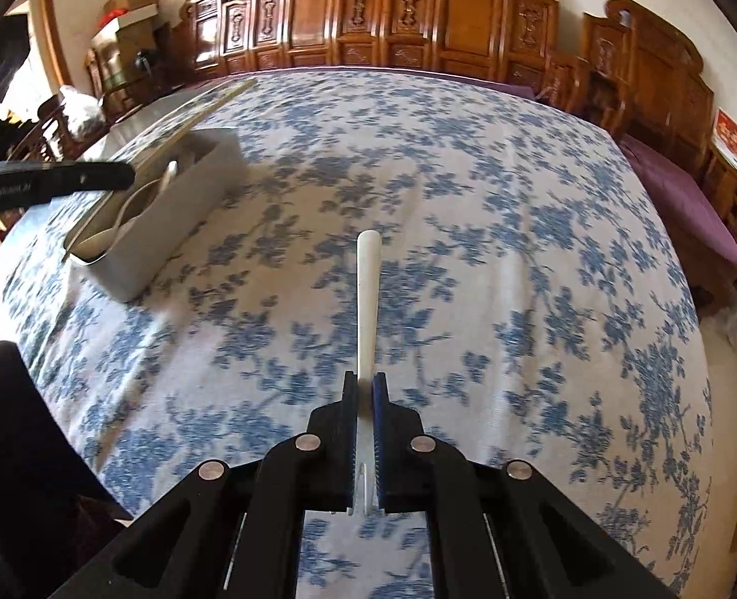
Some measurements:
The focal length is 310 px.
The camera's distance to the spot at pixel (592, 354) comes out to 17.0 cm.
A string stretched from the spot at pixel (184, 405) to the spot at pixel (291, 63) would measure 156.1 cm.
Checking the spot at pixel (398, 497) against the spot at pixel (184, 405), the one with less depth is the spot at pixel (398, 497).
In the real scene, the spot at pixel (321, 55) and the spot at pixel (424, 461) are separated by 153.6 cm, point to point.
For the spot at pixel (424, 461) versus the spot at pixel (291, 63), closer to the camera is the spot at pixel (424, 461).
In this photo, of the spot at pixel (189, 250) and the spot at pixel (321, 55), the one closer to the camera is the spot at pixel (189, 250).
As the crow flies, the spot at pixel (189, 250) to the spot at pixel (592, 354) is 33.0 cm.
